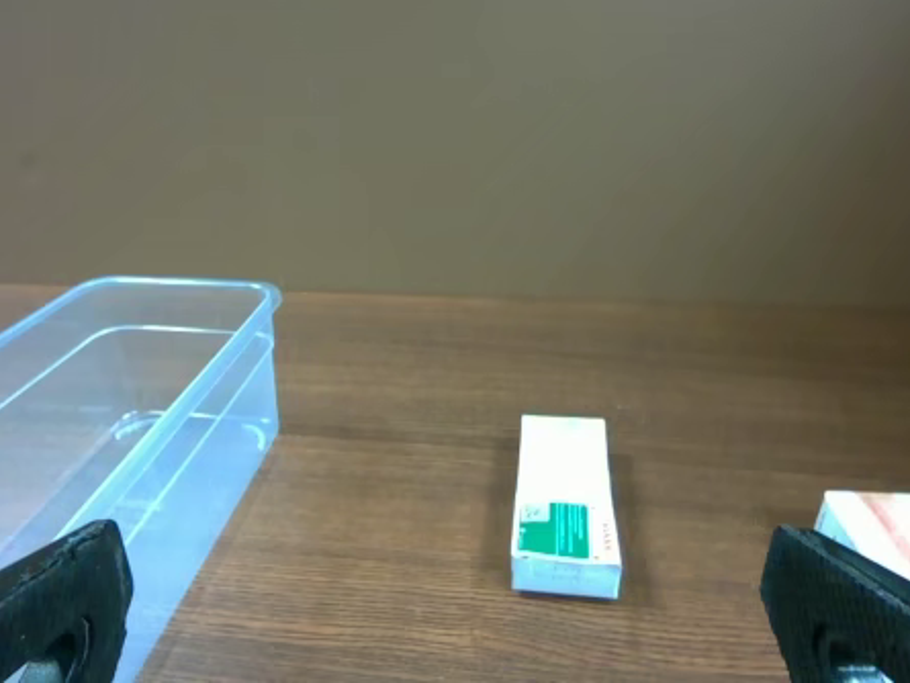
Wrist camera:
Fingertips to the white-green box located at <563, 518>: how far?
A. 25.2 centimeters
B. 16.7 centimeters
A
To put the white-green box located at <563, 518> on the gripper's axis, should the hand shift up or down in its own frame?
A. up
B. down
B
